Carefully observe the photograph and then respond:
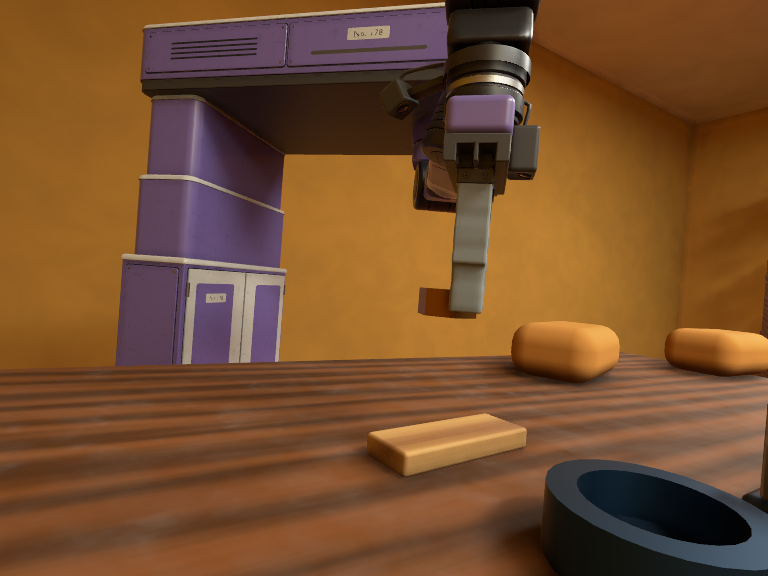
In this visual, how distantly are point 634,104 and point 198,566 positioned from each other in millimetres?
6565

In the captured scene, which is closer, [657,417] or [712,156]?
[657,417]

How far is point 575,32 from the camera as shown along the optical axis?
13.922ft

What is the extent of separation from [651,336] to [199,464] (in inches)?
264.91

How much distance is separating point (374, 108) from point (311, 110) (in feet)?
0.51

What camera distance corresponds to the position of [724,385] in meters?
0.79

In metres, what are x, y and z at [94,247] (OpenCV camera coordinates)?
(-1.724, -0.241, 2.612)

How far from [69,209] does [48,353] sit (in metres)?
0.84

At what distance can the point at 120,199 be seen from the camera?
2.67 m

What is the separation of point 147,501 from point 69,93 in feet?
10.07

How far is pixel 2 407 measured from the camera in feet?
1.28

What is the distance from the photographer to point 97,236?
2617mm

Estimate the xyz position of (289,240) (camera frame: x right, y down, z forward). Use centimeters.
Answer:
(-69.6, -35.0, 323.0)

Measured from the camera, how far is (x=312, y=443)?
0.36 meters

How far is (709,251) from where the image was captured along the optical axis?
5.92 meters

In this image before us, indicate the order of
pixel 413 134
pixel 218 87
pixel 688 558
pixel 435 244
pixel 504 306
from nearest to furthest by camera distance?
pixel 688 558 < pixel 218 87 < pixel 413 134 < pixel 435 244 < pixel 504 306

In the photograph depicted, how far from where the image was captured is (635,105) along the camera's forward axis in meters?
5.43

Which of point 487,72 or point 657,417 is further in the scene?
point 657,417

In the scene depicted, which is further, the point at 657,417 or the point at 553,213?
the point at 553,213

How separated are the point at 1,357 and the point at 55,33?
183.4 cm

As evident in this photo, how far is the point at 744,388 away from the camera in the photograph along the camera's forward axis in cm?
77.9

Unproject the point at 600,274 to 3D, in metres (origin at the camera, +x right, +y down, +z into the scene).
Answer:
(2.581, -0.161, 5.229)

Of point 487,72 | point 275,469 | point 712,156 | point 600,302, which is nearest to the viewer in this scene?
point 275,469
